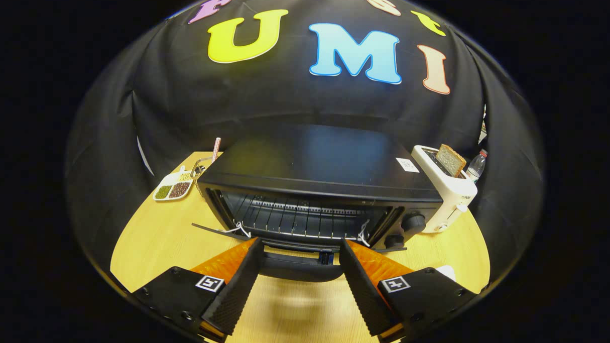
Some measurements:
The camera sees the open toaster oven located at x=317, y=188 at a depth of 166 millimeters.
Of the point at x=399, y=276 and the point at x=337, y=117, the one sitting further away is the point at x=337, y=117.
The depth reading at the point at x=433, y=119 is 504 millimeters.
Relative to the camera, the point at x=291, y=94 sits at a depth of 492 millimeters.
